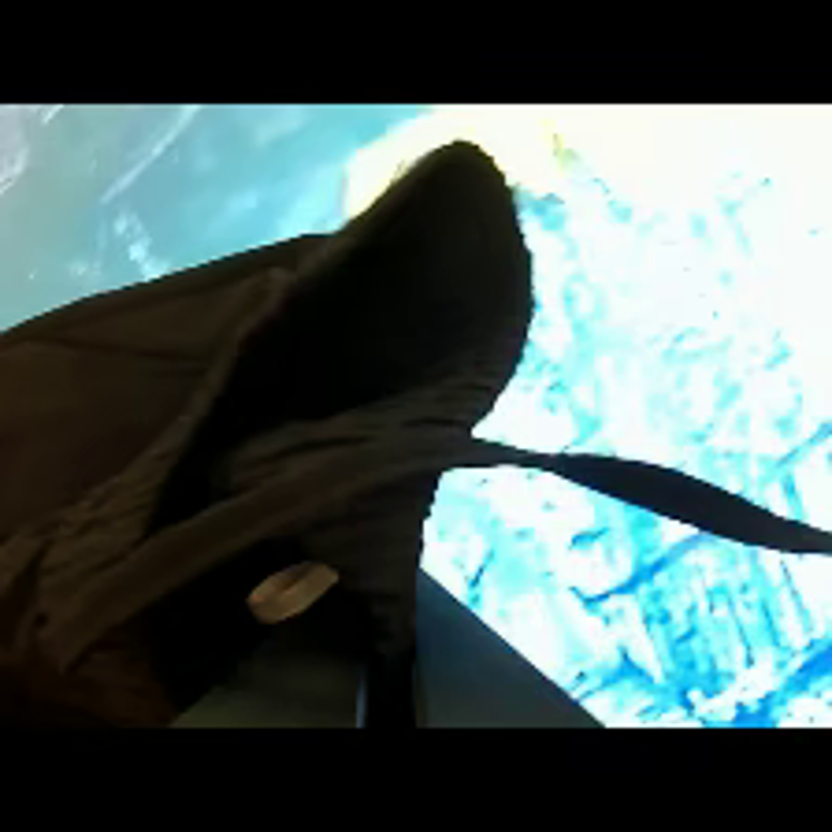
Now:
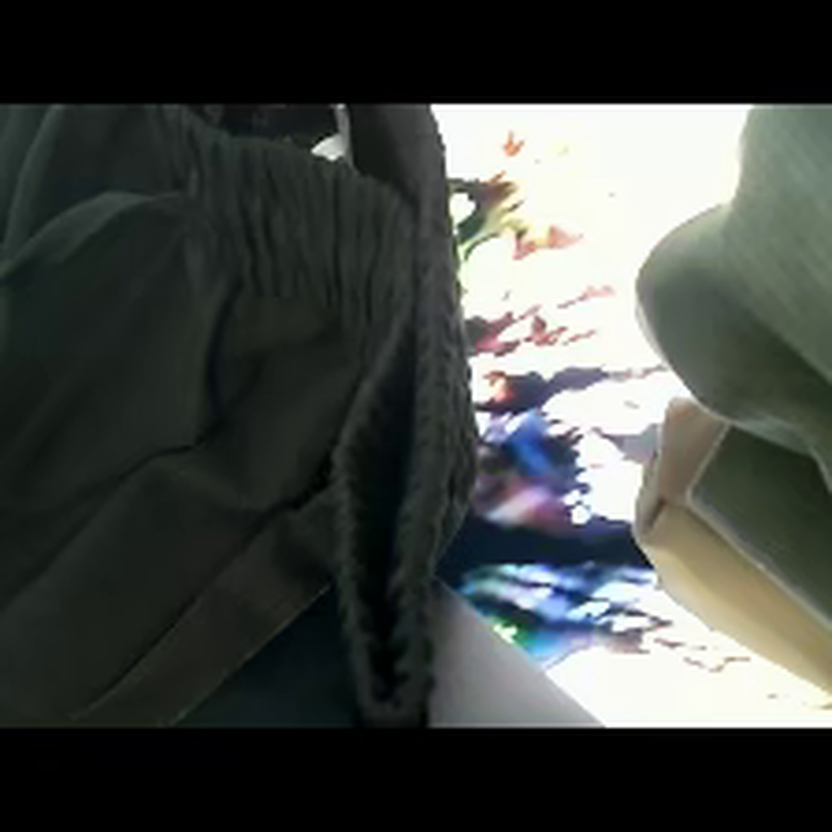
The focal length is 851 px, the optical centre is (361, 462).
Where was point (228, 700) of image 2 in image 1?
on the gripper
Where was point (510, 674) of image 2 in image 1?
on the gripper
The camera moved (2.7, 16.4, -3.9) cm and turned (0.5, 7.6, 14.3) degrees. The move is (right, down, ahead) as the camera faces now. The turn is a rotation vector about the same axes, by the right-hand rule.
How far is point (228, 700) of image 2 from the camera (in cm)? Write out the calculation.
Same point in image 1: it moves with the camera, so can't triangulate
Depth ≈ 10.6 cm
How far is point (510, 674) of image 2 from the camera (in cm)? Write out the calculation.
Same point in image 1: it moves with the camera, so can't triangulate
Depth ≈ 11.8 cm
